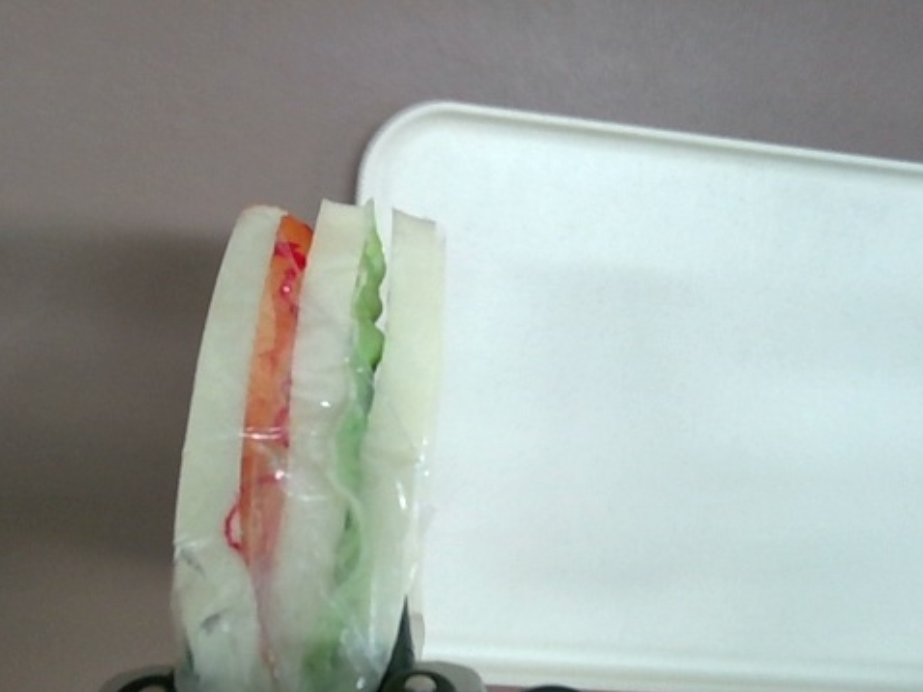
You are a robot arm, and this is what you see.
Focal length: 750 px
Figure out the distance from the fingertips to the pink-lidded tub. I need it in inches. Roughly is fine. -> I can't see the pink-lidded tub here.
